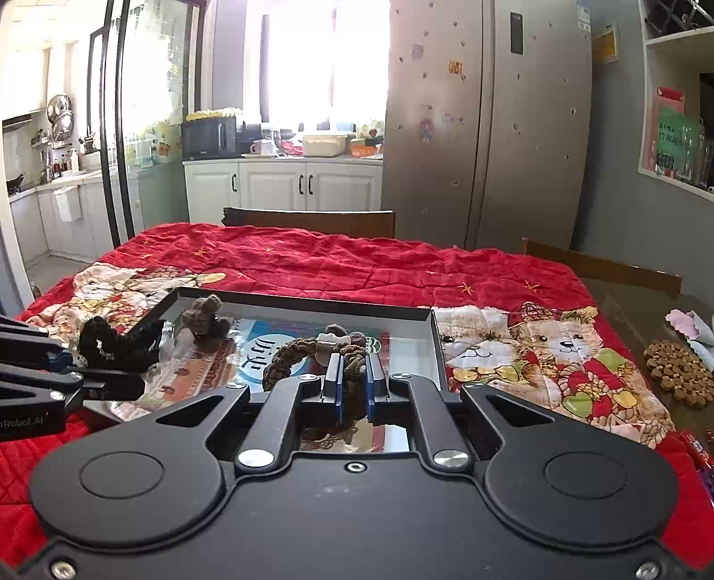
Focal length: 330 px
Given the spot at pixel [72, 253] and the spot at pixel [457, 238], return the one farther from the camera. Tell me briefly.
The spot at pixel [72, 253] is farther.
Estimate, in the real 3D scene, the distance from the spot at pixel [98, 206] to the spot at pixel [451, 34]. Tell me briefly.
Roughly 8.5ft in a straight line.
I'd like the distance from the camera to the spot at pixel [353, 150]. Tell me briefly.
Its depth is about 6.0ft.
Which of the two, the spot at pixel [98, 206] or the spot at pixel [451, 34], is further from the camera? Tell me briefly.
My answer is the spot at pixel [98, 206].
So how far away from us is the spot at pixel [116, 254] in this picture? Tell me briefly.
Its depth is about 1.8ft.
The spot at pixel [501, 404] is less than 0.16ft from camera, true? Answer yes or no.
No
